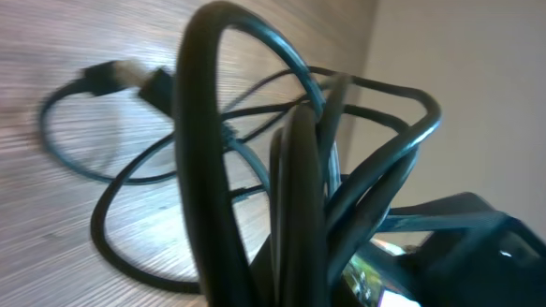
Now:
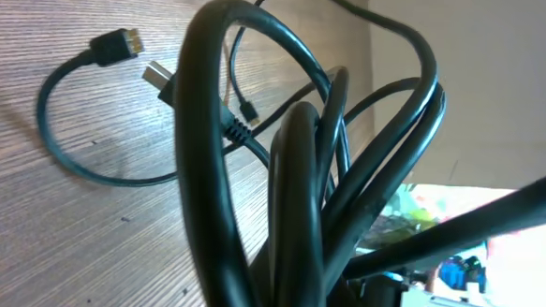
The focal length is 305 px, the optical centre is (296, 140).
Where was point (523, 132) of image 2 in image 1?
hidden
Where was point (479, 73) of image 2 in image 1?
[453, 148]
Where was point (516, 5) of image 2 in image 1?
[499, 96]
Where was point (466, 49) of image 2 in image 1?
[447, 123]
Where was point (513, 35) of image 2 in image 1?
[491, 122]
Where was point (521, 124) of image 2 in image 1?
hidden
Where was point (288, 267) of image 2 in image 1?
on the gripper
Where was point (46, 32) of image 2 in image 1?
[18, 16]
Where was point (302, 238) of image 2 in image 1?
on the gripper
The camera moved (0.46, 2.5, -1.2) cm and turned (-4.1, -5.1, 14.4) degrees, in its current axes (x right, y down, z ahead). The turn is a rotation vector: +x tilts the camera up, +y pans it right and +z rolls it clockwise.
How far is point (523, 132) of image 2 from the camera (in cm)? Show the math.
Match in image 1: hidden, so can't triangulate
Depth by eye ≈ 78.4 cm
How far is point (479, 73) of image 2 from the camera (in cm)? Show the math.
Match in image 1: (453, 148)
Lens distortion: small
With the camera's turn undone = (453, 148) rotated by (4.1, 5.1, -14.4) degrees = (484, 81)
Parallax in y = 81 − 73 = 8 px, too small to triangulate
Depth by eye ≈ 77.6 cm
